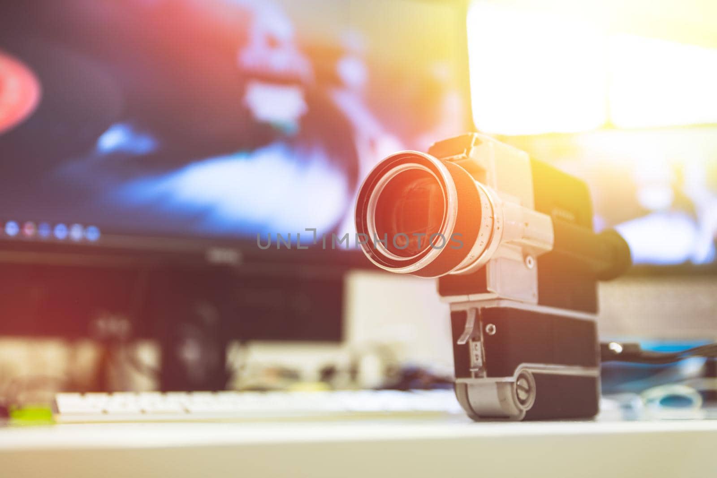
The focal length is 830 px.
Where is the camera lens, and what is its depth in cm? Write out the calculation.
Position in the image: (423, 216)
Endpoints: (358, 195), (490, 237)
Size in the image = sqrt((490 - 358)**2 + (237 - 195)**2) = 139 px
Physical size ~ 8.0 cm
Distance from the camera = focal length * physical size / size in the image = 830 * 8.0 / 139 = 47.8 cm
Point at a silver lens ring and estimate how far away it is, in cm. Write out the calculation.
Position in the image: (447, 211)
Endpoints: (393, 271), (430, 156)
Size in the image = sqrt((430 - 393)**2 + (271 - 156)**2) = 121 px
Physical size ~ 6.7 cm
Distance from the camera = focal length * physical size / size in the image = 830 * 6.7 / 121 = 46.0 cm
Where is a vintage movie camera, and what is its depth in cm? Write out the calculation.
Position in the image: (500, 269)
Endpoints: (422, 152), (592, 415)
Size in the image = sqrt((592 - 422)**2 + (415 - 152)**2) = 313 px
Physical size ~ 19.1 cm
Distance from the camera = focal length * physical size / size in the image = 830 * 19.1 / 313 = 50.6 cm
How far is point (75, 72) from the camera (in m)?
0.710
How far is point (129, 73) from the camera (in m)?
0.724
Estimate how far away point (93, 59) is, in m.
0.717
